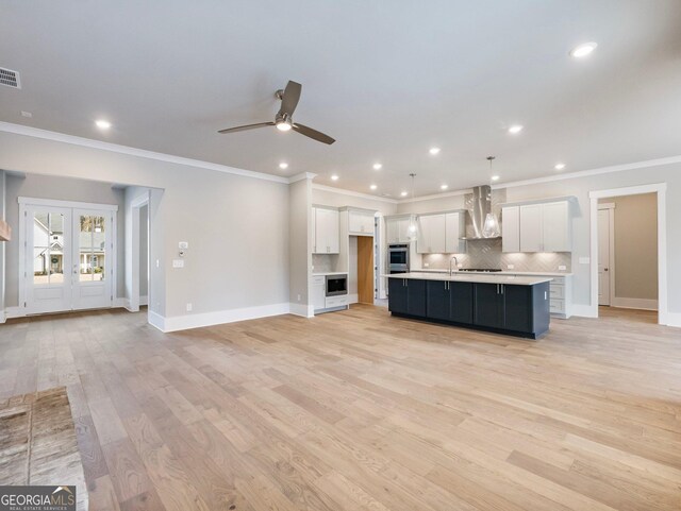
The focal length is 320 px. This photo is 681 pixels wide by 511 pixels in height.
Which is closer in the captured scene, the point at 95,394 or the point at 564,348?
the point at 95,394

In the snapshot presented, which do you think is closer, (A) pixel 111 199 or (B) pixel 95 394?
(B) pixel 95 394

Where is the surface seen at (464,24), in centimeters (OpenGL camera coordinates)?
(94, 174, -242)

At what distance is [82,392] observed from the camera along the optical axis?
312 centimetres

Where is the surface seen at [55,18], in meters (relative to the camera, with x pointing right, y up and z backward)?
(-2.09, 1.74, -2.35)

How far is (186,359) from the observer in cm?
405

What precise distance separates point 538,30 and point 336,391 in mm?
3495

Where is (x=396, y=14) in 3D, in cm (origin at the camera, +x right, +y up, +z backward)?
(40, 175, -232)

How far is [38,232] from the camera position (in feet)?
23.4

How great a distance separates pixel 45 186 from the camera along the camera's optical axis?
7.16 meters

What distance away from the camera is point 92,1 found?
2.20 meters

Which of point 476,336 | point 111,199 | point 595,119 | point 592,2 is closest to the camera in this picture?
point 592,2

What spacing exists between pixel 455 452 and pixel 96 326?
21.4 ft

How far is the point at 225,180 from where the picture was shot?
625 centimetres

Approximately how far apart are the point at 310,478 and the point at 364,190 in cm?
737

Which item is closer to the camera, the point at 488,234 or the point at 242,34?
the point at 242,34

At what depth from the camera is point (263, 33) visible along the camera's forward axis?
251cm

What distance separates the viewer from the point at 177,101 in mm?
3578

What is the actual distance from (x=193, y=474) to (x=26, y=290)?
25.4ft

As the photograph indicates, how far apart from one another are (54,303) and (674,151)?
1261 centimetres

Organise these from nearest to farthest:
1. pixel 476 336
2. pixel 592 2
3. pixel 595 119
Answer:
pixel 592 2 → pixel 595 119 → pixel 476 336

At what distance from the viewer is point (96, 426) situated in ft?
8.20

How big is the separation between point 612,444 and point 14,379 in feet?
18.1
